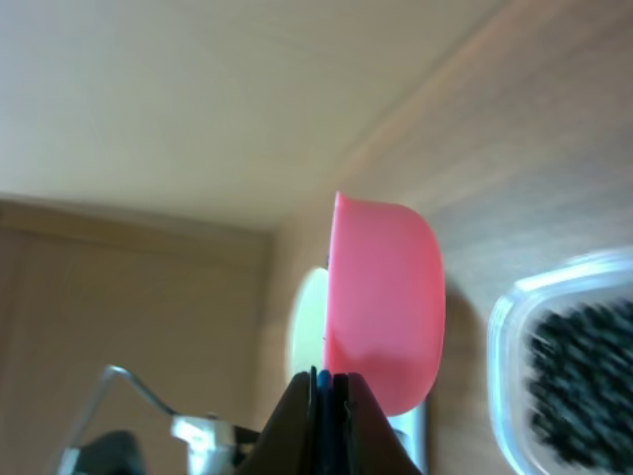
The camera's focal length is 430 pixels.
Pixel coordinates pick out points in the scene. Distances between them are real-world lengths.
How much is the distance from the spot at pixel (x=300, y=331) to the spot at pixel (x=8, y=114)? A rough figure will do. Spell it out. fifty-nine centimetres
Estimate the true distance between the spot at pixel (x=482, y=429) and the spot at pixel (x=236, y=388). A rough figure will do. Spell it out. ninety centimetres
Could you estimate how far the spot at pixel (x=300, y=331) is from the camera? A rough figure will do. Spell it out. fifty-five centimetres
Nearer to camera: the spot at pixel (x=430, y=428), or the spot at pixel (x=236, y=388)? the spot at pixel (x=430, y=428)
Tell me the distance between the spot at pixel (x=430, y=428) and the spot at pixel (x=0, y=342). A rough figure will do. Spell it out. one hundred six centimetres
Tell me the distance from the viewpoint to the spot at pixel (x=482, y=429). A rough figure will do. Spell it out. thirty-six centimetres
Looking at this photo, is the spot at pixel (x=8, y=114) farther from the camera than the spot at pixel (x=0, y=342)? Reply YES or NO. NO
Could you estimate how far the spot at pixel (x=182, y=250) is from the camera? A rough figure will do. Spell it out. one hundred nineteen centimetres
